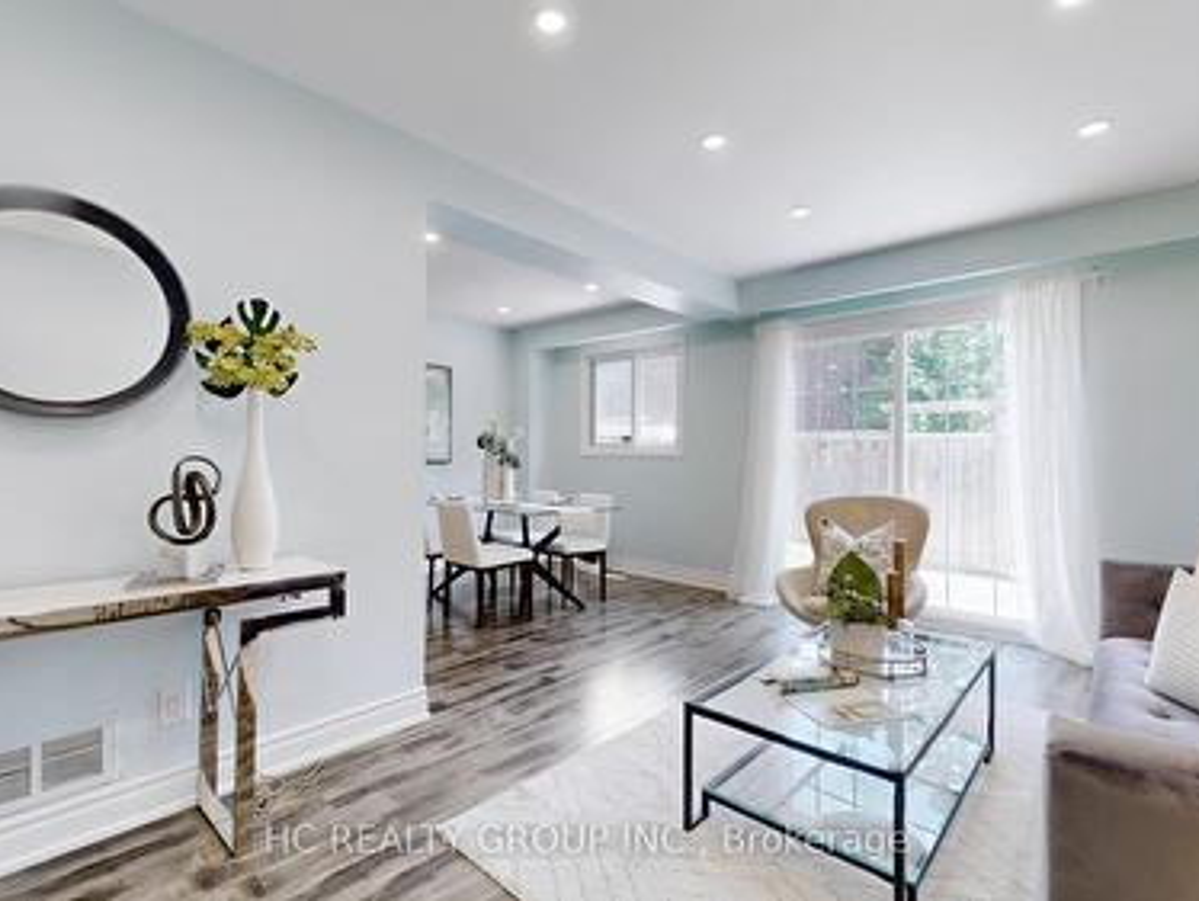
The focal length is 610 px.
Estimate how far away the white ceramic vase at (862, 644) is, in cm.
207.2
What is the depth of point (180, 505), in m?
1.885
